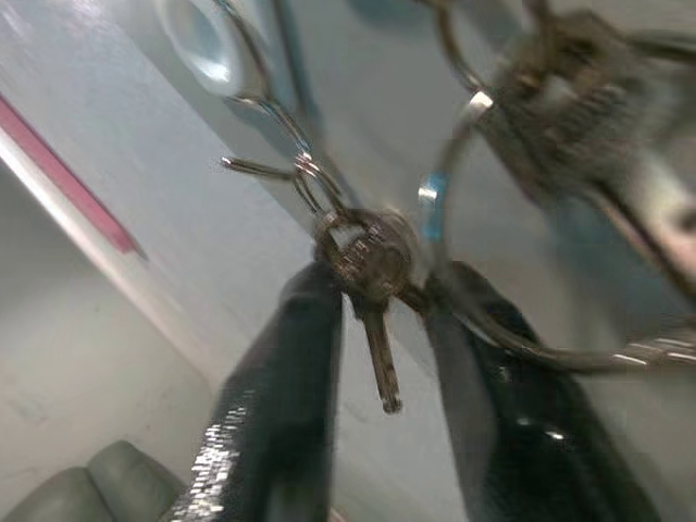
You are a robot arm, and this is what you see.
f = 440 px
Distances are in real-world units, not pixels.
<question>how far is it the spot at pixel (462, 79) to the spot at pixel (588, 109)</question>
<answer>0.8 inches.</answer>
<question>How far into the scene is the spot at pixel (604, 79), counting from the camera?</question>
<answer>2.4 inches.</answer>
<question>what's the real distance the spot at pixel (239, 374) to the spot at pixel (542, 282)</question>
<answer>2.4 inches.</answer>
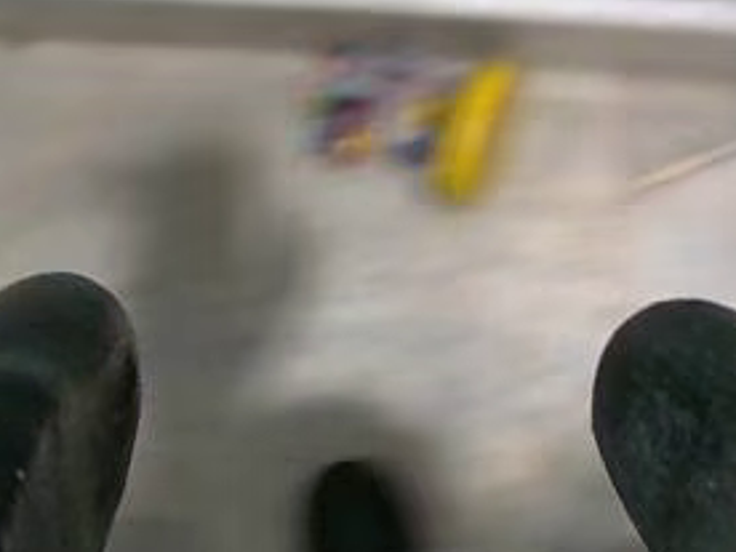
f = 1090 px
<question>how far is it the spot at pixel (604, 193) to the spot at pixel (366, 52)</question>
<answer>6.5 inches.</answer>
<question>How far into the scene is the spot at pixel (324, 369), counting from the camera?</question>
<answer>26.0 inches.</answer>
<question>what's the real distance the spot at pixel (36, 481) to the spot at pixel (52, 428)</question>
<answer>0.2 inches.</answer>
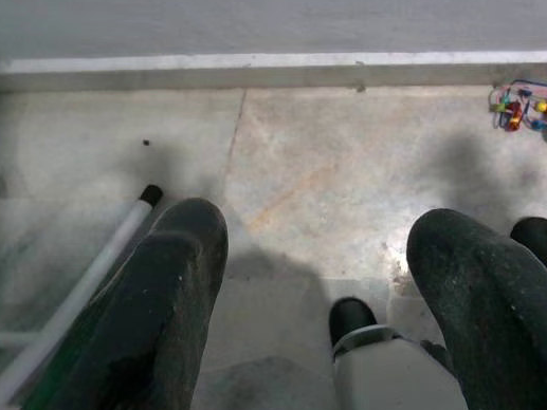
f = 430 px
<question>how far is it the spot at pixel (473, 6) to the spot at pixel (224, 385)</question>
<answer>23.1 inches.</answer>
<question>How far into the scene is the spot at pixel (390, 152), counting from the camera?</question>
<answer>25.2 inches.</answer>
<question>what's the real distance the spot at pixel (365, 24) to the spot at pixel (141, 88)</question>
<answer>14.4 inches.</answer>
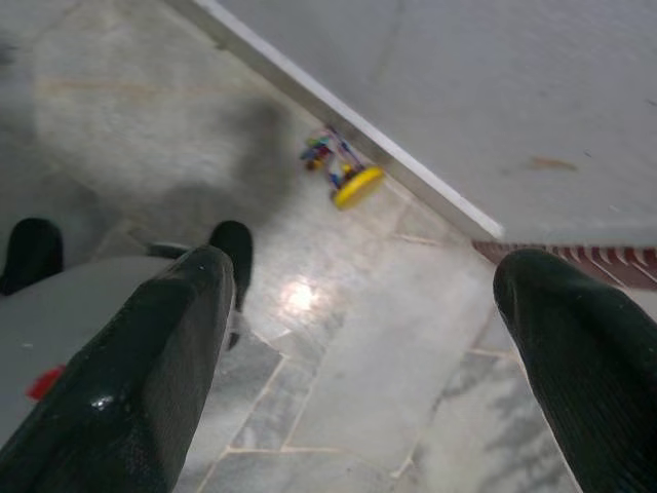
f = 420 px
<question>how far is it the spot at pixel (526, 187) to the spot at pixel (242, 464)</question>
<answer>22.4 inches.</answer>
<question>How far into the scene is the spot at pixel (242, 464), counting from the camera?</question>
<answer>25.6 inches.</answer>
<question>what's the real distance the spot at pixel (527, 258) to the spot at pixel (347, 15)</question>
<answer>13.5 inches.</answer>
